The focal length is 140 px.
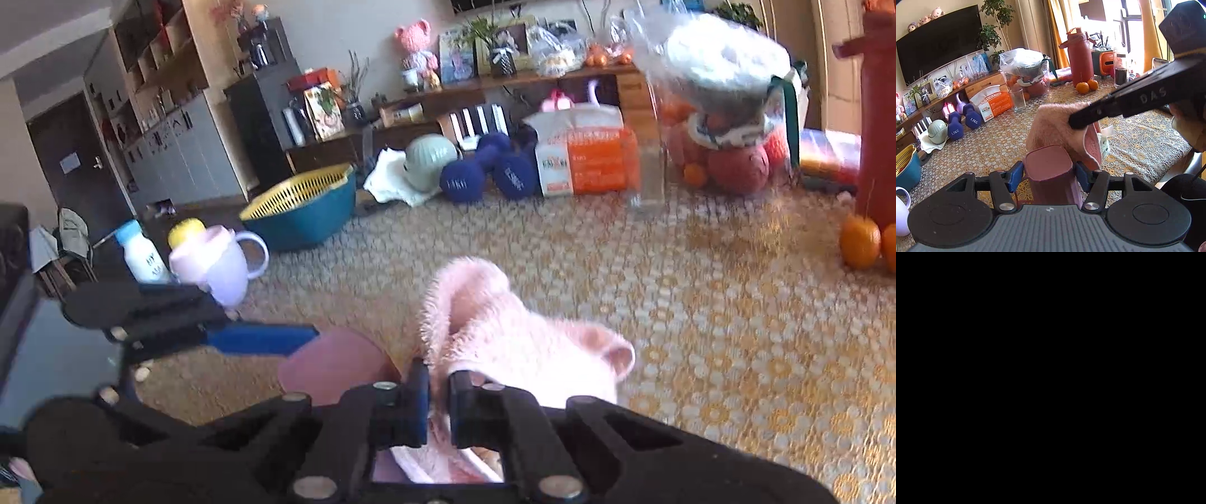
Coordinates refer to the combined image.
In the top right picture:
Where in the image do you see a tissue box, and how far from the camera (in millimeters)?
[992, 106], 498 millimeters

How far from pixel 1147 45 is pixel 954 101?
79.03 inches

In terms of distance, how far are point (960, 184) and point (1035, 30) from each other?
1.859 metres

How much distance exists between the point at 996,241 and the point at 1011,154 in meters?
0.307

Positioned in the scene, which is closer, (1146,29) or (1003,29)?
(1146,29)

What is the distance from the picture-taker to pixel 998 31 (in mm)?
1435

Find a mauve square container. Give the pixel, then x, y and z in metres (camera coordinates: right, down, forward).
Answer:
[1049, 165], at (0.000, 0.036, 0.145)

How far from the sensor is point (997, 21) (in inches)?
52.87

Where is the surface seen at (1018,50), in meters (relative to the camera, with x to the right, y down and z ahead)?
(-0.116, -0.299, 0.489)

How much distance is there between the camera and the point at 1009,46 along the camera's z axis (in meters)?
1.599

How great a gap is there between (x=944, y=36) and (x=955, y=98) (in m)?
0.844

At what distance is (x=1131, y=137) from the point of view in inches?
11.99

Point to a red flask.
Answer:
(1079,58)

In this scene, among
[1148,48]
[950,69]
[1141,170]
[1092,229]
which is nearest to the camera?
[1092,229]

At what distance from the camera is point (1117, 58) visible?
476 millimetres

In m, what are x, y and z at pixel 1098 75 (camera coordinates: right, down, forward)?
(0.251, -0.277, 0.675)

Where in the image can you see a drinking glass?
(1018, 101)

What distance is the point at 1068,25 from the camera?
4.653ft

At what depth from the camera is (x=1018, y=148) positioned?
0.348m

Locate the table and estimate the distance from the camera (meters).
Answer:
(1146, 139), 0.286 meters

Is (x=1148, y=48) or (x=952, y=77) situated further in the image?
(x=952, y=77)

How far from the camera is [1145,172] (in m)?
0.221

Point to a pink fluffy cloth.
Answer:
(1057, 124)
